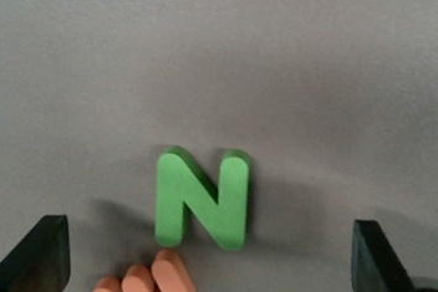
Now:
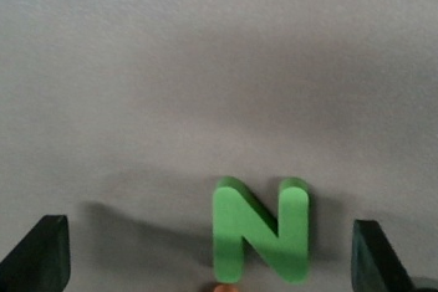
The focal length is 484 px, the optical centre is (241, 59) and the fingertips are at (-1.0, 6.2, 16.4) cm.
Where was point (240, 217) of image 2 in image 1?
[182, 184]
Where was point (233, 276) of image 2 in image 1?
[173, 240]
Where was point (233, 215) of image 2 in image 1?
[176, 182]
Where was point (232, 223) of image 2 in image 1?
[174, 189]
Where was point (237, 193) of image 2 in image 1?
[181, 160]
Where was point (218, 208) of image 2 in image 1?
[162, 174]
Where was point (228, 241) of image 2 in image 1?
[170, 207]
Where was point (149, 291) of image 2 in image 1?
[96, 254]
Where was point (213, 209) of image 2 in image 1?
[157, 174]
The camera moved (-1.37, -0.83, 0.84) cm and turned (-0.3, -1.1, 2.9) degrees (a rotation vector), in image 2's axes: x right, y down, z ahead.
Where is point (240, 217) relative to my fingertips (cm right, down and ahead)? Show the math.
In image 1: (182, 184)
Lens distortion: small
Corrected for the turn = (182, 184) rotated by (0.3, 1.1, -2.9) degrees = (198, 184)
Disparity in x = 198 - 240 = -42 px
Pixels from centre = 198 - 241 = -43 px
Depth = (focal length · move right - pixels from centre · move ahead) / disparity = (484 · (-1.37) - (-43) · 0.84) / (-42) = (-663.08 - (-36.12)) / (-42) = -626.96 / (-42) = 14.9 cm
Right of the camera = (x - centre x) · depth / focal length = (240 - 241) · 14.9 / 484 = 0.0 cm
Down from the camera = (y - centre y) · depth / focal length = (217 - 59) · 14.9 / 484 = 4.9 cm
Offset = (right, down, depth) - fingertips = (0.0, 4.9, 14.9) - (-1.0, 6.2, 16.4) = (1.0, -1.3, -1.5) cm
Between the fingers? maybe
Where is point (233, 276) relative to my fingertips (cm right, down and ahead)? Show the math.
In image 1: (173, 240)
Lens distortion: small
Corrected for the turn = (173, 240) rotated by (0.3, 1.1, -2.9) degrees = (192, 240)
Disparity in x = 192 - 233 = -41 px
Pixels from centre = 192 - 241 = -49 px
Depth = (focal length · move right - pixels from centre · move ahead) / disparity = (484 · (-1.37) - (-49) · 0.84) / (-41) = (-663.08 - (-41.16)) / (-41) = -621.92 / (-41) = 15.2 cm
Right of the camera = (x - centre x) · depth / focal length = (233 - 241) · 15.2 / 484 = -0.3 cm
Down from the camera = (y - centre y) · depth / focal length = (276 - 59) · 15.2 / 484 = 6.8 cm
Offset = (right, down, depth) - fingertips = (-0.3, 6.8, 15.2) - (-1.0, 6.2, 16.4) = (0.7, 0.6, -1.2) cm
Between the fingers? yes
